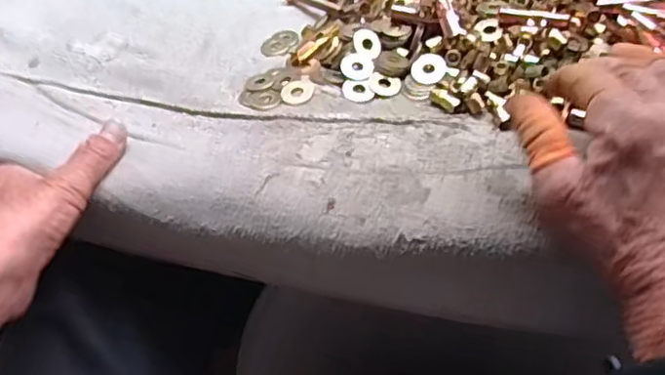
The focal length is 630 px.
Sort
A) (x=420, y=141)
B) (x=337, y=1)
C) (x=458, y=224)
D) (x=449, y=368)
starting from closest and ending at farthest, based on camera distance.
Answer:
(x=458, y=224)
(x=420, y=141)
(x=337, y=1)
(x=449, y=368)

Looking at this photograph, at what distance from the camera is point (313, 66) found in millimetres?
444

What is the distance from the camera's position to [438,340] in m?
0.71

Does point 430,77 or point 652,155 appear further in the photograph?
point 430,77

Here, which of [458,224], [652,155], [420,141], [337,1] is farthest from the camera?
[337,1]

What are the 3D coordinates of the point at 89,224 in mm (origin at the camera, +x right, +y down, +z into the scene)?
(-164, 25, 426)

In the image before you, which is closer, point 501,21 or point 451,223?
point 451,223

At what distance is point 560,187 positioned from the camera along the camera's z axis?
0.940 feet

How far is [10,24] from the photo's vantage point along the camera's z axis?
0.52 m

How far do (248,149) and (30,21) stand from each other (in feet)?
0.85

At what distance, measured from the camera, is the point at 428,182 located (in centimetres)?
35.4

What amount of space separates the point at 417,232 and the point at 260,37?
220 mm

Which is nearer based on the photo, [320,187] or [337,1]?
[320,187]

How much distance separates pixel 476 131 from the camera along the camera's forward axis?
0.38 m

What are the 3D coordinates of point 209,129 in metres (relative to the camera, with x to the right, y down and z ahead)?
(-0.078, -0.037, 0.403)

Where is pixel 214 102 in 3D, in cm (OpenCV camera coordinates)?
(-7.9, -5.7, 42.3)

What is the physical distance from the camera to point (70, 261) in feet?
1.40

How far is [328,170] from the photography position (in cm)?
36.7

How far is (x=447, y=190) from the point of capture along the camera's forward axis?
34.8 cm

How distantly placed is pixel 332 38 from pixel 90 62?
17.7 cm

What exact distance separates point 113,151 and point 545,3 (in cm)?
30.3

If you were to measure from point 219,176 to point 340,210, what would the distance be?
0.247 feet

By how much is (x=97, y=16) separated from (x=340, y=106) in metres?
0.24
